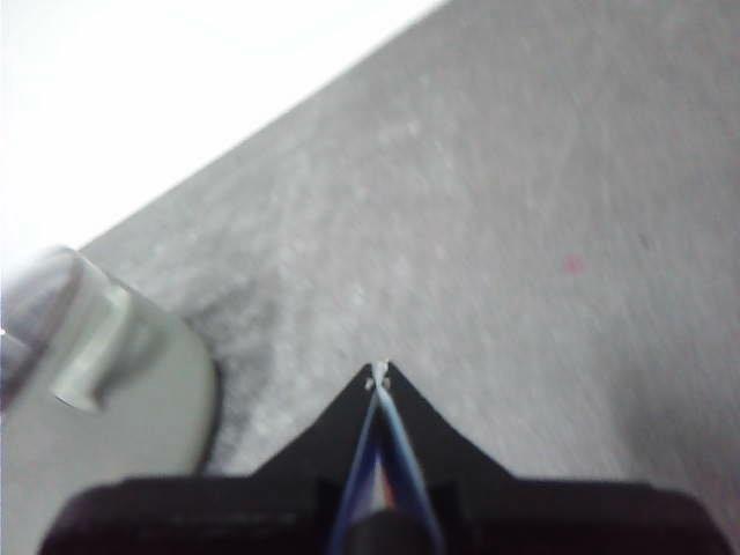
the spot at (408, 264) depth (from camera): 37.6 centimetres
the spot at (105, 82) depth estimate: 75.7 centimetres
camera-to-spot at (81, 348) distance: 29.6 centimetres
